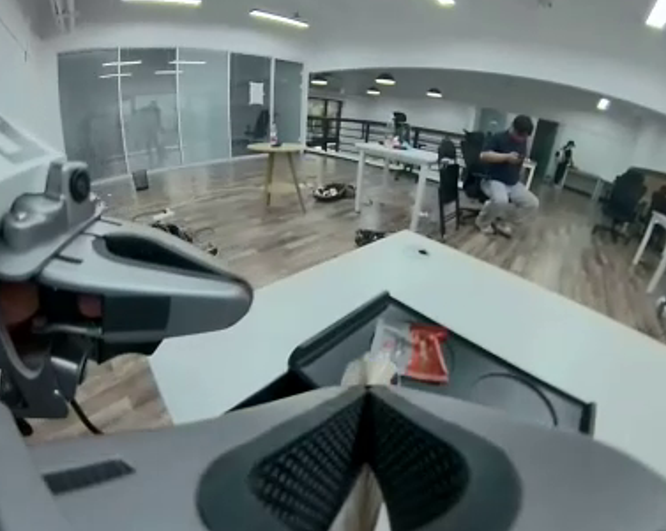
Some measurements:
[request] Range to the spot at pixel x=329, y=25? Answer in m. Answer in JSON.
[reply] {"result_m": 4.181}
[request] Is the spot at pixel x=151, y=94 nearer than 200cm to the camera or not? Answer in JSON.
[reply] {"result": false}
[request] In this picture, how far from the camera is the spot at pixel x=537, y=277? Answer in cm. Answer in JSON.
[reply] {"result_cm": 187.4}
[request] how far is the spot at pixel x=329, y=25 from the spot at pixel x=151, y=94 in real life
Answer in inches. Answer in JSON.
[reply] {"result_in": 140.3}
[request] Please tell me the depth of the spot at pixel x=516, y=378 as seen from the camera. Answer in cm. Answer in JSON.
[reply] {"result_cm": 19.9}
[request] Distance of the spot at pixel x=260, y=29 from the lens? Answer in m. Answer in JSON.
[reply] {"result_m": 4.265}
